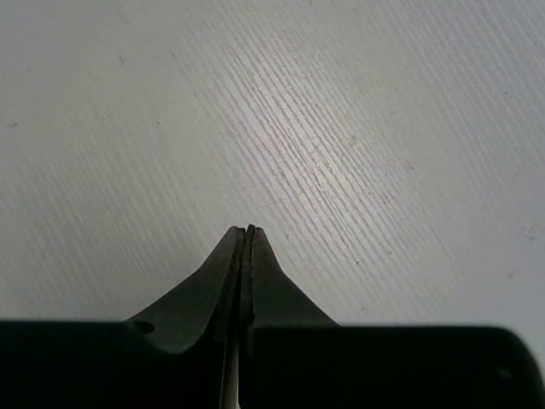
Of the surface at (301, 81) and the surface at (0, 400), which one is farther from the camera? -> The surface at (301, 81).
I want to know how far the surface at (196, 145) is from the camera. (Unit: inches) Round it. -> 10 in.
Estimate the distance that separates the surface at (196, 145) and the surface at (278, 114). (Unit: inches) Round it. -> 2 in.
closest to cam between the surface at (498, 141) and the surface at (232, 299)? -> The surface at (232, 299).
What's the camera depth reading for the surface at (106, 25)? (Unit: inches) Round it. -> 10 in.
